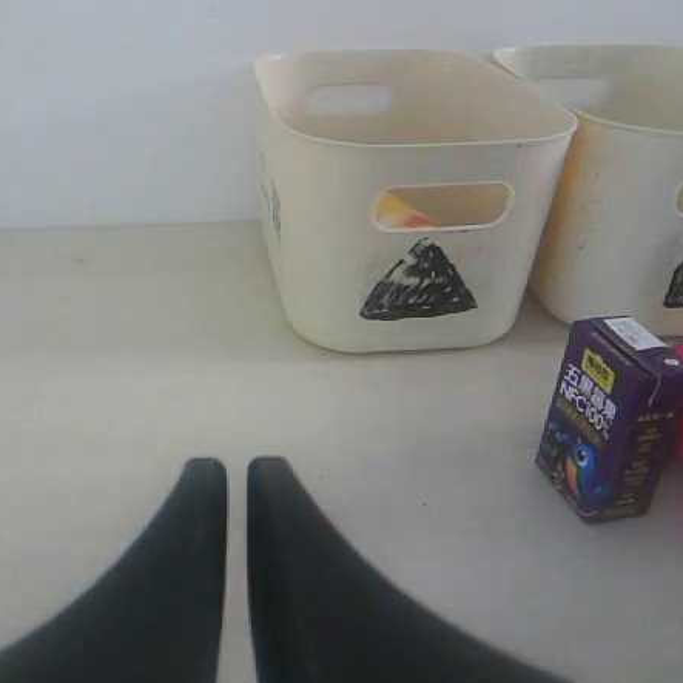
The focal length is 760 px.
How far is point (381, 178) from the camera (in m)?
0.417
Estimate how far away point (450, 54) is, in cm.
60.9
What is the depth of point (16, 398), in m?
0.466
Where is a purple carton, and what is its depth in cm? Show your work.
Pixel: (611, 418)
Edge pixels: (588, 521), (641, 324)
Apparent size = √((641 − 588)² + (521 − 324)²) = 204 px
True size ≈ 9.8 cm
Depth = focal length × true size ÷ apparent size = 760 × 9.8 ÷ 204 = 36.5 cm
